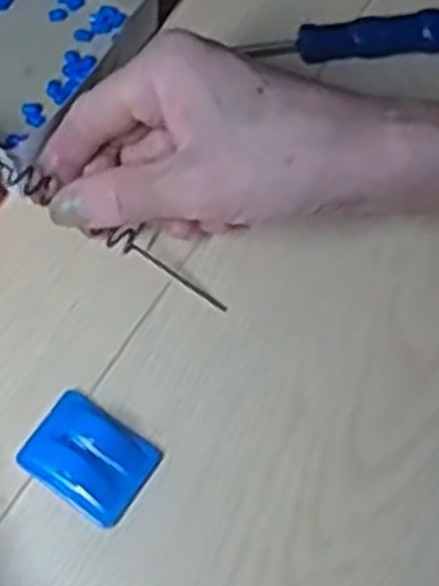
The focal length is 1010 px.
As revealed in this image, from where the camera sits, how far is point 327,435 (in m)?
0.403

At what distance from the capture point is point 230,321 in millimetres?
416

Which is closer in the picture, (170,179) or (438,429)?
(170,179)

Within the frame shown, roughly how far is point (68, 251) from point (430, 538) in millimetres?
177

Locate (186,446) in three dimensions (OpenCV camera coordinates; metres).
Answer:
(-0.013, 0.059, 0.397)

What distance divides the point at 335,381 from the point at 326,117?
11.2 cm

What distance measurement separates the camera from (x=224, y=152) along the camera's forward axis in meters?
0.358

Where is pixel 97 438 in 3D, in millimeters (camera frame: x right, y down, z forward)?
(-46, 54, 383)

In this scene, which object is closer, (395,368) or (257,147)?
(257,147)

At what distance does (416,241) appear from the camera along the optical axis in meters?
0.435

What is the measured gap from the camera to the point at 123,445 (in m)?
0.385

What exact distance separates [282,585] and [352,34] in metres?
0.241

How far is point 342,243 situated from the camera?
0.431 m

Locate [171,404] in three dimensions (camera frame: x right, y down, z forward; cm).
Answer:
(-1.9, 4.3, 40.2)

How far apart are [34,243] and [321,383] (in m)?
0.129

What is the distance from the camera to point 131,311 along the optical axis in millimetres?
410

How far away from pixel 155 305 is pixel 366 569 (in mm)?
127

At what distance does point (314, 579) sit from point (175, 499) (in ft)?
0.191

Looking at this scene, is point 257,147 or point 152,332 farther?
point 152,332

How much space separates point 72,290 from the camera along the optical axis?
409 millimetres

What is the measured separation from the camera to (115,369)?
15.91 inches
